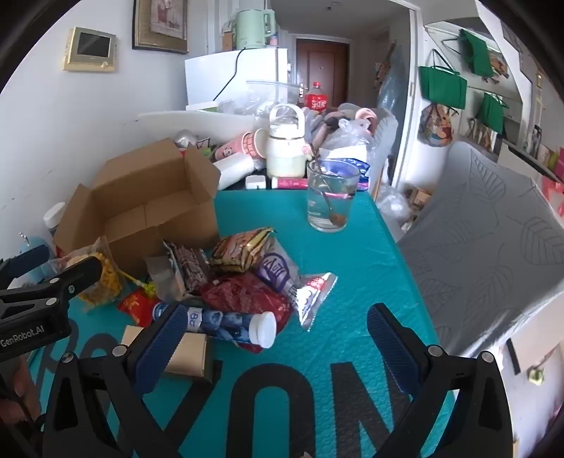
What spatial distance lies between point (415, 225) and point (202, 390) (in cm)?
59.0

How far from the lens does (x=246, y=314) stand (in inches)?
7.41

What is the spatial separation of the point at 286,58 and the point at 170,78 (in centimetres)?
57.9

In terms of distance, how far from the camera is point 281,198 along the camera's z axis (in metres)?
0.45

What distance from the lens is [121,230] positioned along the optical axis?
1.203 ft

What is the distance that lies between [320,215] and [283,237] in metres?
0.07

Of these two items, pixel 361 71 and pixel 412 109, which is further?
pixel 361 71

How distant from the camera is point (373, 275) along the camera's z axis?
292 millimetres

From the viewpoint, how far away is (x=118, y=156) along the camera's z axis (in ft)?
1.64

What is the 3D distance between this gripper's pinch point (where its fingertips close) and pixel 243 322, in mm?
68

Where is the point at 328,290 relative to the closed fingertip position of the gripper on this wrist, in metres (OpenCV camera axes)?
(0.053, 0.016, 0.093)

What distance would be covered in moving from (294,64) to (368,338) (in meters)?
4.00

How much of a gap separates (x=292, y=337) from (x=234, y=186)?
403 mm

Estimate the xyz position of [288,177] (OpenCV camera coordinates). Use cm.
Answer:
(2.5, -15.2, 50.4)

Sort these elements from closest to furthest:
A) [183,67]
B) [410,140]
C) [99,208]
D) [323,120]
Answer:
[99,208] < [323,120] < [183,67] < [410,140]

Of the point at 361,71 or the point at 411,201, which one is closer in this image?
the point at 411,201

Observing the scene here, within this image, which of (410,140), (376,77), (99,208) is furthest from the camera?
(376,77)

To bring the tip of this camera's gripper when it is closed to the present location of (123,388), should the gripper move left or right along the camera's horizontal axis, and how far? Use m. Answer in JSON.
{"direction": "left", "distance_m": 0.048}

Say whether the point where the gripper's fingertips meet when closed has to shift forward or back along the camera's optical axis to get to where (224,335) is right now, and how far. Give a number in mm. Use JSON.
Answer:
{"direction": "forward", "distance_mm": 52}

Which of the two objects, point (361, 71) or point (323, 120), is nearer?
point (323, 120)

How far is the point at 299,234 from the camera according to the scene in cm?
36.7

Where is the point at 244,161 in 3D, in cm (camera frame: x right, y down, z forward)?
(-8.5, -20.3, 53.0)

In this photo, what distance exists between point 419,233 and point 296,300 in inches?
17.17

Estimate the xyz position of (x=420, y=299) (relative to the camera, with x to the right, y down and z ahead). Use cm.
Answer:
(20.0, 8.3, 24.9)

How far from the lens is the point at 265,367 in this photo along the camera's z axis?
0.651 ft

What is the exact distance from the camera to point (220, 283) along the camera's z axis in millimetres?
237

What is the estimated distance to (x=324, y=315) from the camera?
0.25m
